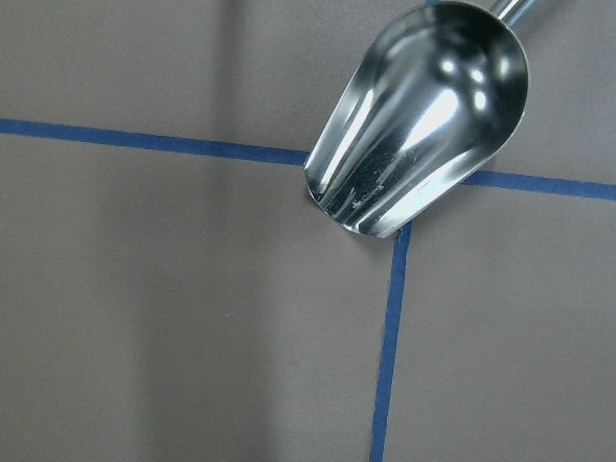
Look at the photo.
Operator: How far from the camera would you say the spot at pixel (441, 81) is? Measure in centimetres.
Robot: 29.4
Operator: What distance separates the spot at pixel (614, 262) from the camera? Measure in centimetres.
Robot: 32.2
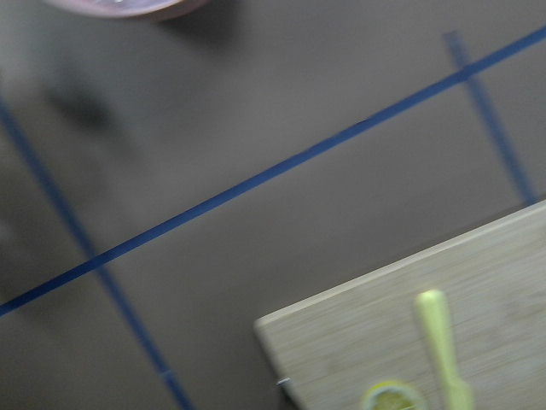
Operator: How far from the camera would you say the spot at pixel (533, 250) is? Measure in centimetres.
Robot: 36.2
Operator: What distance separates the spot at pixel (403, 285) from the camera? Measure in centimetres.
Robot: 37.4
